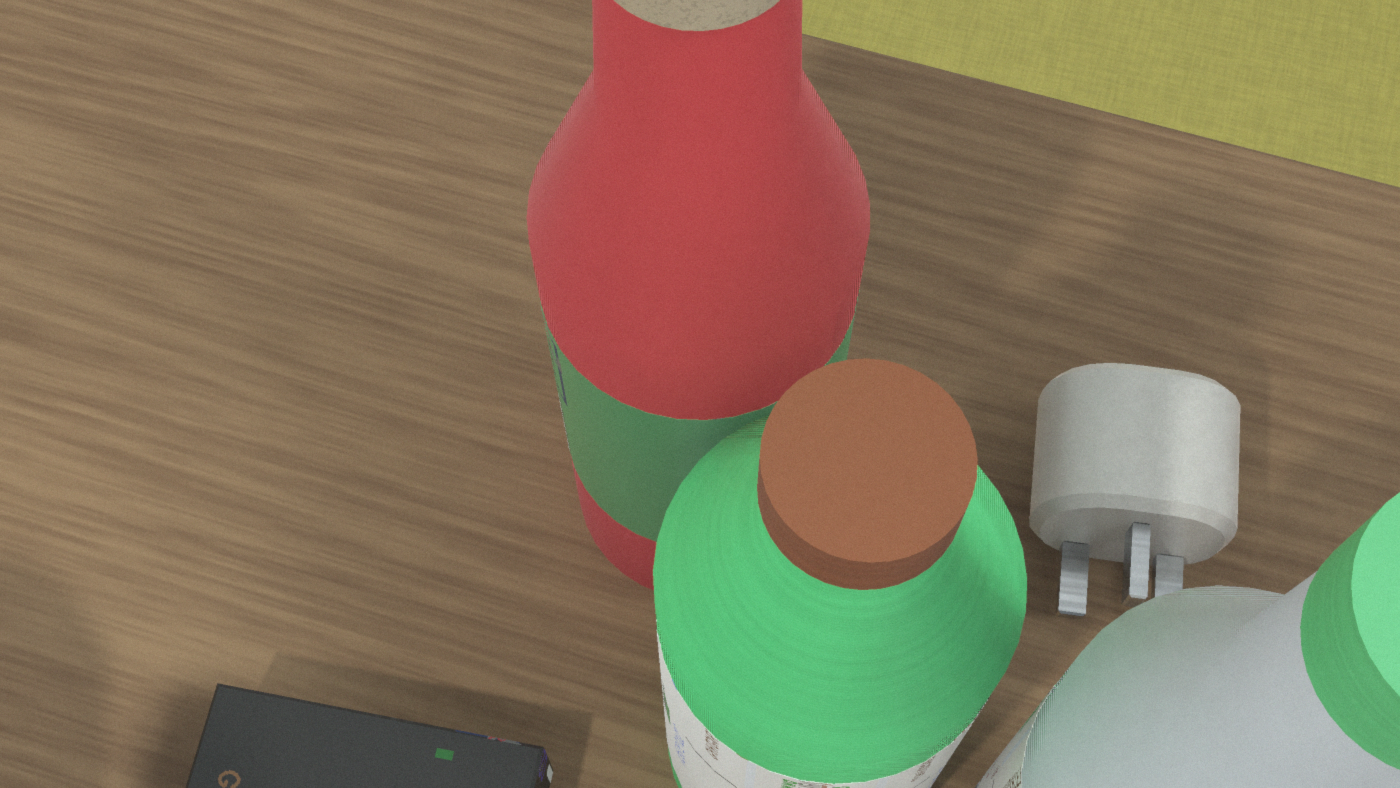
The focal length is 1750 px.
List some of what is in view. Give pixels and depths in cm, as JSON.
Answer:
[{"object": "plug", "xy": [1133, 476], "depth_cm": 39.0}]

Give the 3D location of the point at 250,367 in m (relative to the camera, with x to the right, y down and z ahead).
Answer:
(-0.114, -0.007, 0.445)

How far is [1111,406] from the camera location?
1.302 feet

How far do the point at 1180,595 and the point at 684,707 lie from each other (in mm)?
88

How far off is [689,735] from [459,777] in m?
0.076

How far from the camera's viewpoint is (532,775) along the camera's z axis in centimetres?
37.7

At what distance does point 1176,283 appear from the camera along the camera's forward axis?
1.489ft

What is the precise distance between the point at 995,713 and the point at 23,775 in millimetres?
226

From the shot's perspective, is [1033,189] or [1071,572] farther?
[1033,189]

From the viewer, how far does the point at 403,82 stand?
18.82 inches

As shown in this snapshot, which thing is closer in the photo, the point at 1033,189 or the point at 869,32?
the point at 1033,189

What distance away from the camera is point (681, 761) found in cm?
36.0

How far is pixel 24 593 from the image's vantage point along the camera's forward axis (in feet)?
1.384

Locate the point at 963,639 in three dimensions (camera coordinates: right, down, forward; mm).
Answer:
(41, 38, 271)

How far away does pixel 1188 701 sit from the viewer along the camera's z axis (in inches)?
9.29

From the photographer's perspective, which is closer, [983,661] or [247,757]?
[983,661]

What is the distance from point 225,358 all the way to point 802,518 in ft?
0.818

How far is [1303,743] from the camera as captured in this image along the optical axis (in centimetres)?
20.5
